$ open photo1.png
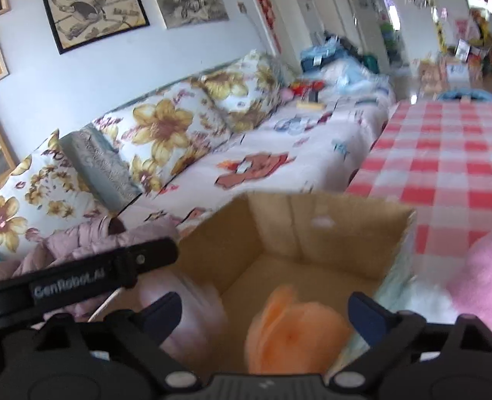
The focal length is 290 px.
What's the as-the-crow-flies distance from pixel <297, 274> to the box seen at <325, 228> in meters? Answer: Pixel <297, 274> and the box seen at <325, 228> sit about 0.071 m from each other.
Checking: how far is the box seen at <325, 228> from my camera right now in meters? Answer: The distance between the lens and the box seen at <325, 228> is 0.291 m.
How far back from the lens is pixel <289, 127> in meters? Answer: From the lens, pixel <289, 127> is about 1.226 m away.
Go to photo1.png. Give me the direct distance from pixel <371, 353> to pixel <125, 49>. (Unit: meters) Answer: The estimated distance from pixel <125, 49> to pixel <371, 353> is 1.494 m.
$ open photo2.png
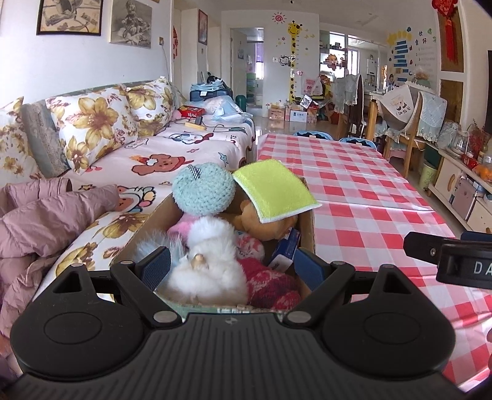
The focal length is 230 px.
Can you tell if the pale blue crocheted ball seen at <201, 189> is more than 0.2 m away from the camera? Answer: yes
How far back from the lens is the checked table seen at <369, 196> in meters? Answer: Along the camera's viewing axis, the checked table seen at <369, 196> is 0.541 m out.
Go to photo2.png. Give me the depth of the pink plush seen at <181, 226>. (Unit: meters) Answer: From where the picture was taken, the pink plush seen at <181, 226> is about 0.308 m away.
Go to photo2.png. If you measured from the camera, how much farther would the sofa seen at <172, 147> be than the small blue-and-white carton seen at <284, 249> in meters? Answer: The front-to-back separation from the small blue-and-white carton seen at <284, 249> back to the sofa seen at <172, 147> is 0.880 m.
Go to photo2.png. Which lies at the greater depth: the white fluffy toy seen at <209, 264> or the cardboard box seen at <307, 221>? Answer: Of the white fluffy toy seen at <209, 264> and the cardboard box seen at <307, 221>, the more distant from the viewpoint is the cardboard box.
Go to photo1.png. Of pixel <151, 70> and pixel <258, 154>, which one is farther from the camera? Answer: Of pixel <258, 154> and pixel <151, 70>, the one farther from the camera is pixel <151, 70>.
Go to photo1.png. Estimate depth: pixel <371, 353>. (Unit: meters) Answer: From the lens, pixel <371, 353> is about 0.060 m away.
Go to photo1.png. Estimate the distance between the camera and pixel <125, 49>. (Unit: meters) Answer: The distance between the camera and pixel <125, 49> comes out to 1.171 m.
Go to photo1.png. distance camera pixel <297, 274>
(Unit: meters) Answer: The camera sees pixel <297, 274> at a depth of 0.324 m.
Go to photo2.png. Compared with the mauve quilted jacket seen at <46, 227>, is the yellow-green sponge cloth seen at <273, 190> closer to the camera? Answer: yes
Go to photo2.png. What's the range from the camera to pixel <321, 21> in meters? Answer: Along the camera's viewing axis, pixel <321, 21> is 3.416 m out.
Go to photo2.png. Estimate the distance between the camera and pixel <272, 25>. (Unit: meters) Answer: Pixel <272, 25> appears at a camera distance of 3.340 m.
